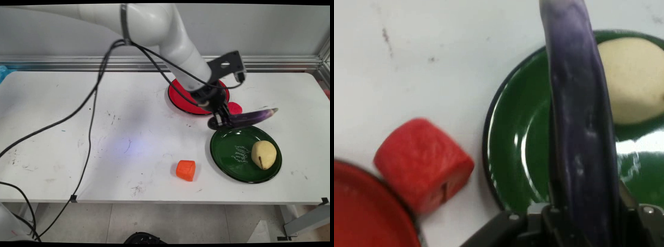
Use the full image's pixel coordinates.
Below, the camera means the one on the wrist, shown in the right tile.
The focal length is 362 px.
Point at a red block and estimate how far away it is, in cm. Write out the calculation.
Pixel: (424, 165)
Edges: (391, 132), (454, 195)
Size in pixels = sqrt((454 - 391)^2 + (195 - 132)^2) = 89 px
Physical size: about 7.5 cm
Depth = focal length * physical size / size in pixels = 362 * 7.5 / 89 = 30.5 cm
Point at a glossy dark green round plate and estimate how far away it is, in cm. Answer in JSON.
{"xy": [513, 147], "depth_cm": 32.4}
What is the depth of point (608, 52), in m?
0.304
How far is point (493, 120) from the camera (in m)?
0.318
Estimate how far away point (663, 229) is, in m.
0.117
